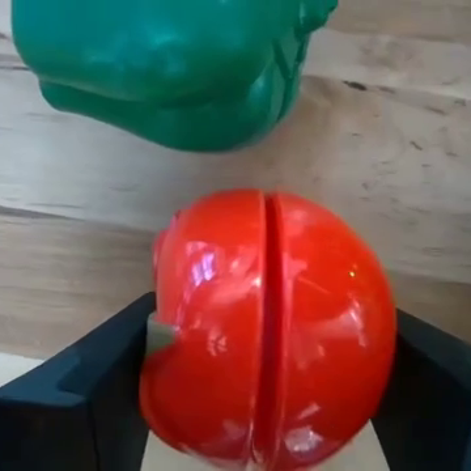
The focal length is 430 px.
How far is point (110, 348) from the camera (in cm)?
7.3
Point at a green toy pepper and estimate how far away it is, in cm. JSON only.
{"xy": [178, 69], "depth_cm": 6.4}
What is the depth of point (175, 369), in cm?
7.4
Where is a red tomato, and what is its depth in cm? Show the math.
Position in the image: (262, 386)
Opposite edges: (157, 320), (394, 344)
Size in pixels = √((394 − 157)² + (344 − 320)²) = 238 px
Real size ≈ 4.3 cm
Distance from the camera = focal length × real size / size in pixels = 430 × 4.3 / 238 = 7.8 cm
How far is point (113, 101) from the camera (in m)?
0.075
